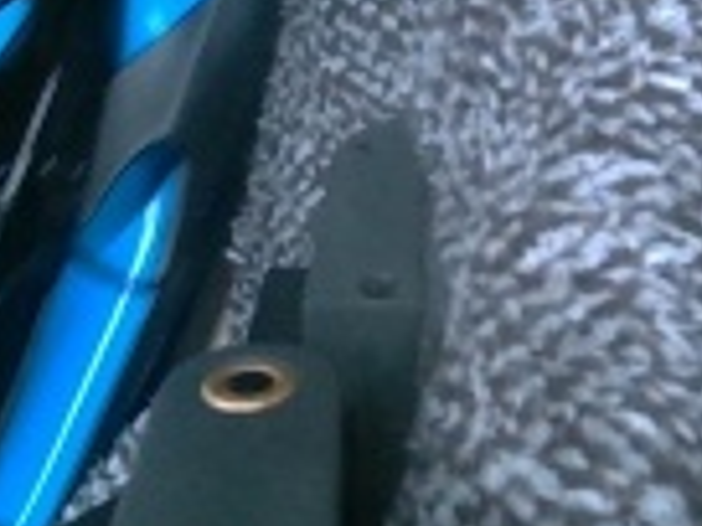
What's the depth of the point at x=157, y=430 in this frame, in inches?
2.7 in
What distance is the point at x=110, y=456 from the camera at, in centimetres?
10.5 cm
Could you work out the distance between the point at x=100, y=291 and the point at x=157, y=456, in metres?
0.043 m
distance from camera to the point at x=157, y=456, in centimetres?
6.6 cm
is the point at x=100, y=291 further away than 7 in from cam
nope
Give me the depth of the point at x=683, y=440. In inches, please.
2.6 in
